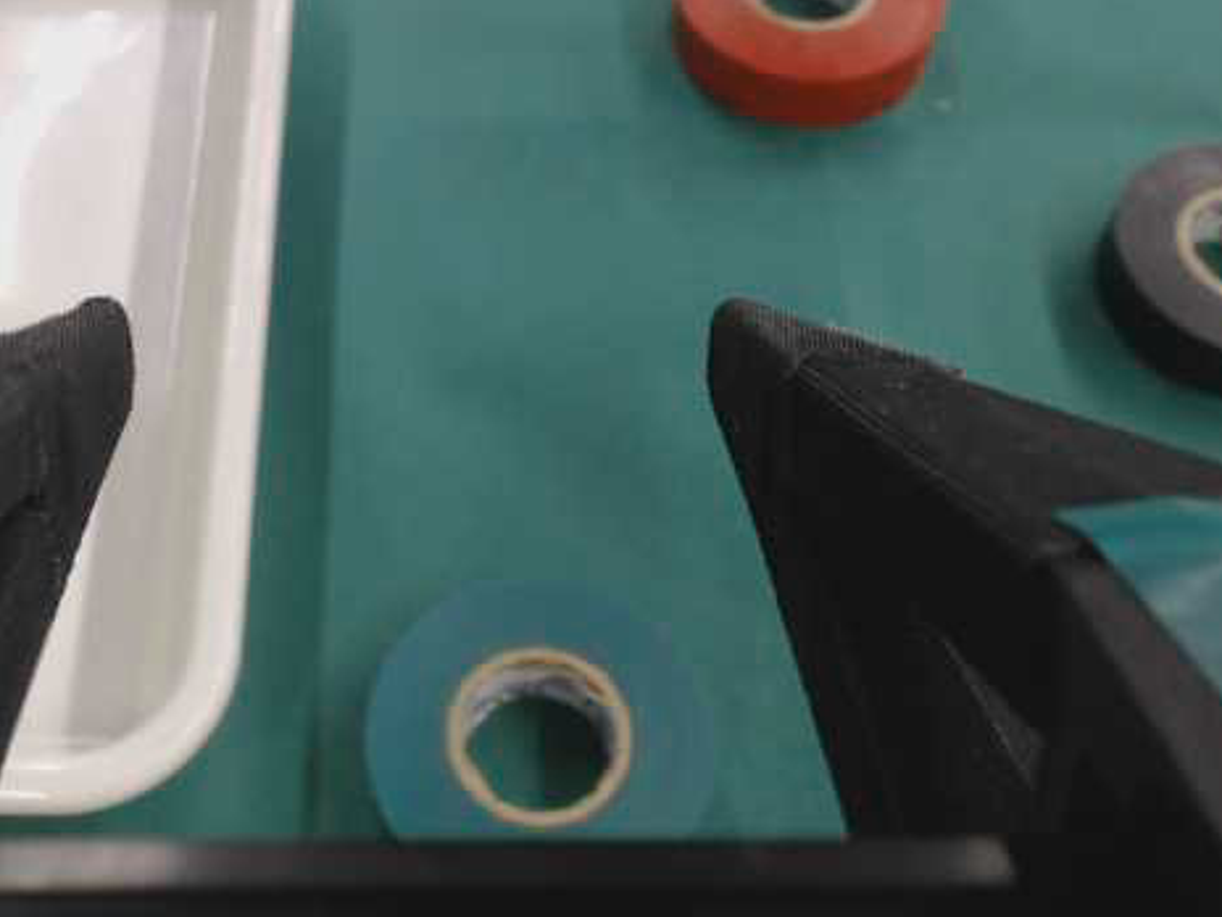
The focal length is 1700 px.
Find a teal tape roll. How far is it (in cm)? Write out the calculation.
Pixel: (504, 641)
Opposite edges: (370, 711), (704, 711)
Size in pixels = 704 - 370 = 334 px
Actual size ≈ 7.0 cm
Depth = focal length * actual size / size in pixels = 1700 * 7.0 / 334 = 35.6 cm
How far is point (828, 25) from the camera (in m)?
0.465
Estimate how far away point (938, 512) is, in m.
0.107
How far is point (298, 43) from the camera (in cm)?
49.2
